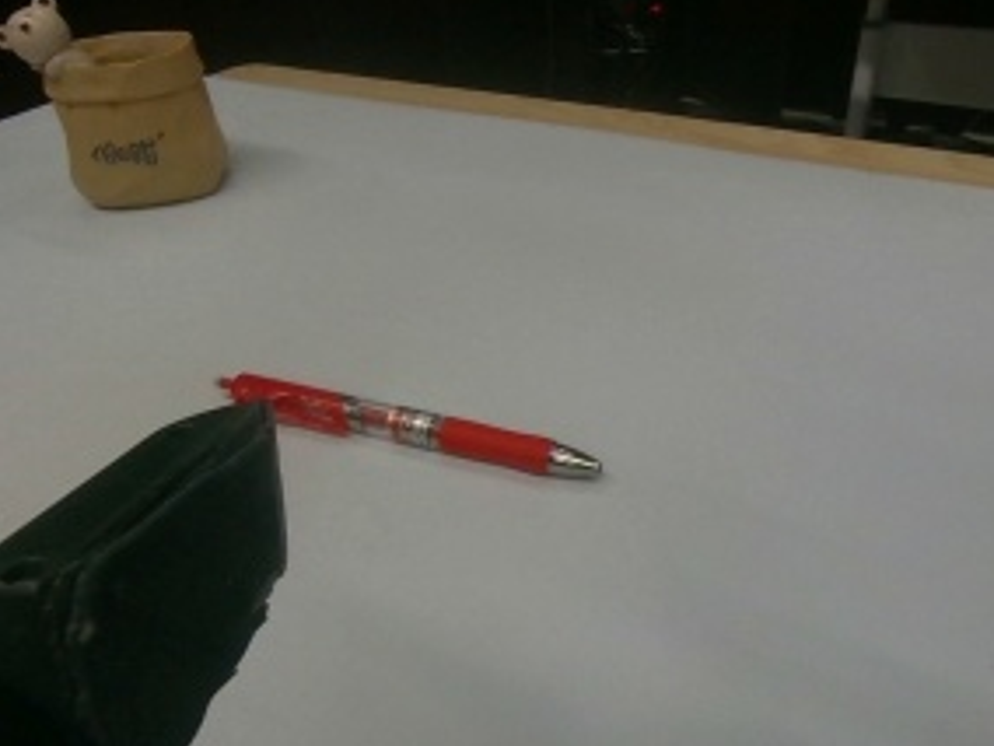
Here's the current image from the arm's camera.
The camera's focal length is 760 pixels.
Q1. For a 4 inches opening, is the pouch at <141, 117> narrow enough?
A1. Yep.

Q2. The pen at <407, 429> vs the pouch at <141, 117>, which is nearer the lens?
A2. The pen.

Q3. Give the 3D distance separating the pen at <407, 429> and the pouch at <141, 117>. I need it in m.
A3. 0.272 metres.

